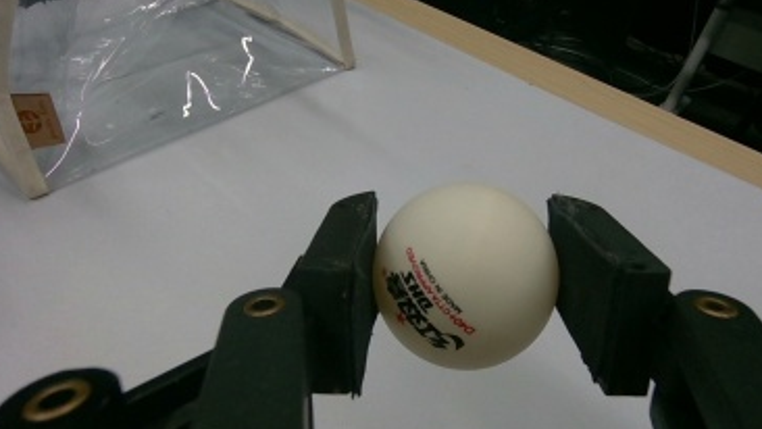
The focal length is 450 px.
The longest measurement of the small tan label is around 3.0 centimeters.
